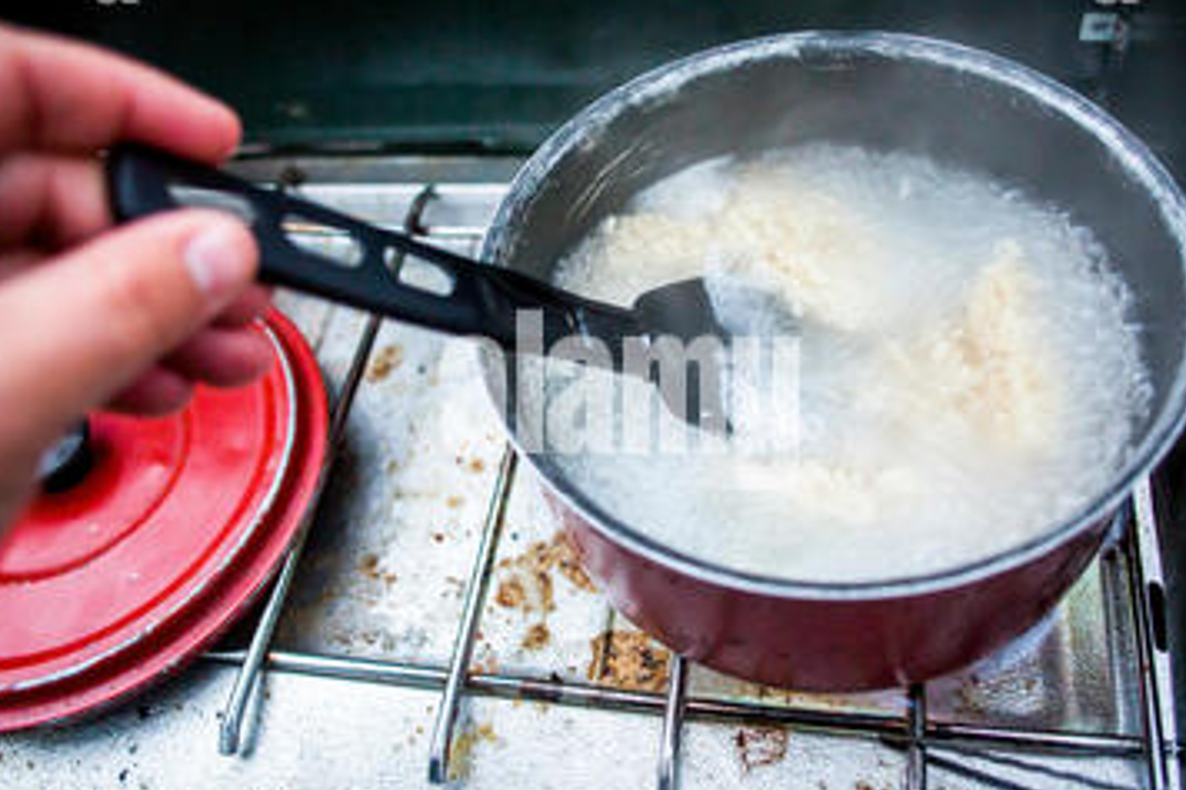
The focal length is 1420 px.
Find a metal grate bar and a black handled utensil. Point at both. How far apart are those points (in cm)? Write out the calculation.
Metal grate bar: at (691, 705), depth ≈ 36.6 cm
Black handled utensil: at (454, 291), depth ≈ 30.7 cm
Difference in the image plane ≈ 11.4 cm
Depth difference = 36.6 - 30.7 = 5.9 cm
Total distance = sqrt(difference in the image plane^2 + depth difference^2) = sqrt(11.4^2 + 5.9^2) = 12.8 cm
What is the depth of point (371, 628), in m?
0.399
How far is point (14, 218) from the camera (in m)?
0.308
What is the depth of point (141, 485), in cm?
39.7
